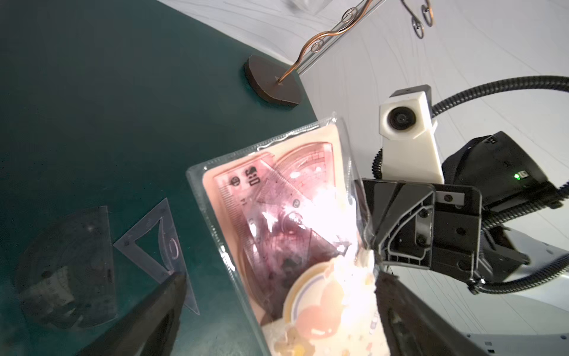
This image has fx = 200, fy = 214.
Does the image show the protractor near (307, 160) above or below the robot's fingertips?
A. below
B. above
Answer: B.
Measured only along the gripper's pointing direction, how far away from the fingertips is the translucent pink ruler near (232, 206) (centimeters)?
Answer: 1.9 cm
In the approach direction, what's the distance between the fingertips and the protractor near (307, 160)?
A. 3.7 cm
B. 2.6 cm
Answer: A.
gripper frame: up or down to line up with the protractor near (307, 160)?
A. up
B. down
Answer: A.
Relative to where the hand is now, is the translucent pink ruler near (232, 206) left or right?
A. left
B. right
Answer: A.
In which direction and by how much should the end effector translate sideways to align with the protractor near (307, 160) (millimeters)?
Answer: 14 mm right
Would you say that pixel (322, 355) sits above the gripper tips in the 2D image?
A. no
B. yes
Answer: A.
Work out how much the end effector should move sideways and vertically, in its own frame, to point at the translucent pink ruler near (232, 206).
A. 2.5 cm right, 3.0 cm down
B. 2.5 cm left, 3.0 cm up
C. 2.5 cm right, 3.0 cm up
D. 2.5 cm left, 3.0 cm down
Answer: B.
